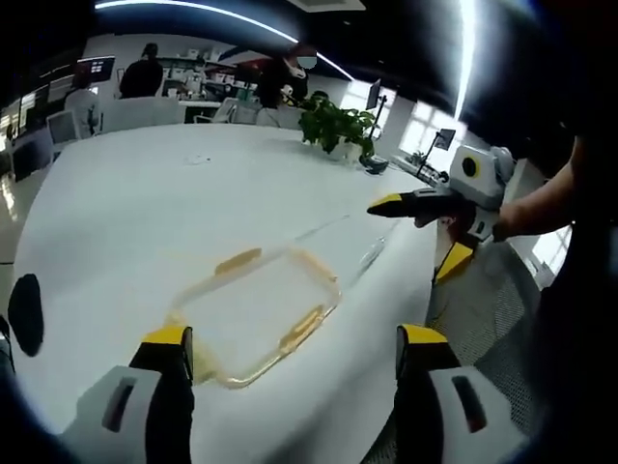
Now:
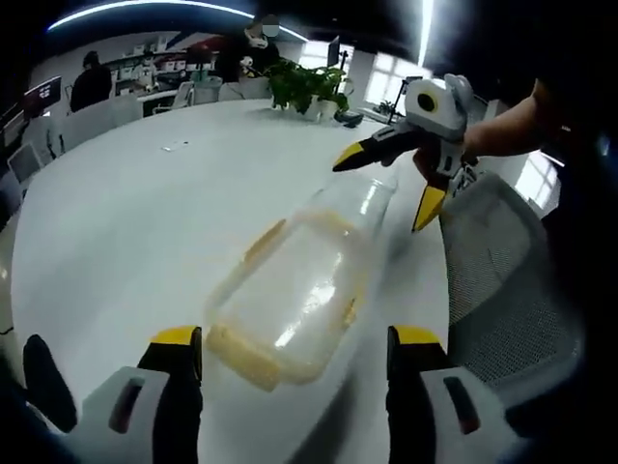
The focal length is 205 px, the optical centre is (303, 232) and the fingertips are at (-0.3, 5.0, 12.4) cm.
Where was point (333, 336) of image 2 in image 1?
[270, 360]
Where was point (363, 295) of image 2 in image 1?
[315, 331]
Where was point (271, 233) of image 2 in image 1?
[244, 257]
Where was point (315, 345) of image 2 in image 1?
[250, 362]
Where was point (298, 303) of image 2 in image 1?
[252, 323]
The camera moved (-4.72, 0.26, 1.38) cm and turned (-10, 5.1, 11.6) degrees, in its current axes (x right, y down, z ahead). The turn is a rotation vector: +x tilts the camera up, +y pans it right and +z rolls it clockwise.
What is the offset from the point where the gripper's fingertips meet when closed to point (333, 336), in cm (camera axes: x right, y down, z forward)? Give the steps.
Same point in image 1: (270, 360)
Lens distortion: large, but it mostly cancels out here
With the camera's turn undone = (270, 360) rotated by (10, -5.1, -11.6) degrees = (276, 321)
Parallax in x = 276 − 333 = -57 px
Pixels from centre = 276 − 303 = -27 px
Depth = (focal length × move right − pixels from centre × move ahead) ÷ parallax = (205 × (-4.72) − (-27) × 1.38) ÷ (-57) = (-967.6 − (-37.26)) ÷ (-57) = -930.34 ÷ (-57) = 16.3 cm
Right of the camera ≈ 2.7 cm
Down from the camera ≈ 9.2 cm
From the fingertips = (right, down, depth) − fingertips = (2.7, 9.2, 16.3) − (-0.3, 5.0, 12.4) = (3.0, 4.2, 3.9) cm
Is that point where the fingertips would close? no
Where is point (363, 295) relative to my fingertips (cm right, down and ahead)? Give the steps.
Same point in image 1: (315, 331)
Lens distortion: small
With the camera's turn undone = (315, 331) rotated by (10, -5.1, -11.6) degrees = (312, 287)
Parallax in x = 312 − 363 = -51 px
Pixels from centre = 312 − 303 = 9 px
Depth = (focal length × move right − pixels from centre × move ahead) ÷ parallax = (205 × (-4.72) − 9 × 1.38) ÷ (-51) = (-967.6 − 12.42) ÷ (-51) = -980.02 ÷ (-51) = 19.2 cm
Right of the camera ≈ 6.0 cm
Down from the camera ≈ 6.2 cm
From the fingertips = (right, down, depth) − fingertips = (6.0, 6.2, 19.2) − (-0.3, 5.0, 12.4) = (6.3, 1.2, 6.8) cm
Is that point where the fingertips would close? no
